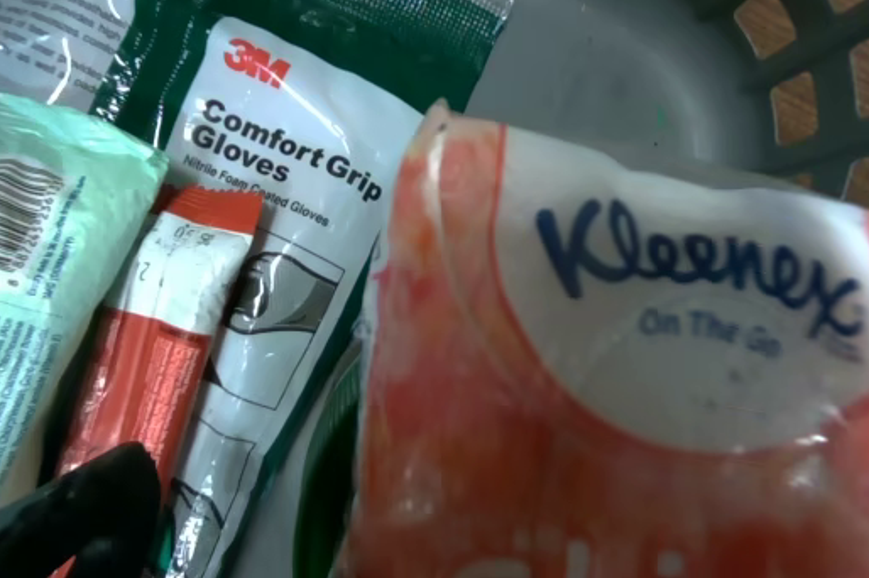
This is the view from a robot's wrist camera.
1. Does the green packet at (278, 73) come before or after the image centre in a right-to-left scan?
after
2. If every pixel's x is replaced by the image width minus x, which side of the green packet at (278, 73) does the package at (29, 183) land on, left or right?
right
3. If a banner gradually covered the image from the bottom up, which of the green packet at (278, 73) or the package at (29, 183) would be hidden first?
the package
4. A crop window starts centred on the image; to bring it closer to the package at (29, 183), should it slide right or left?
left
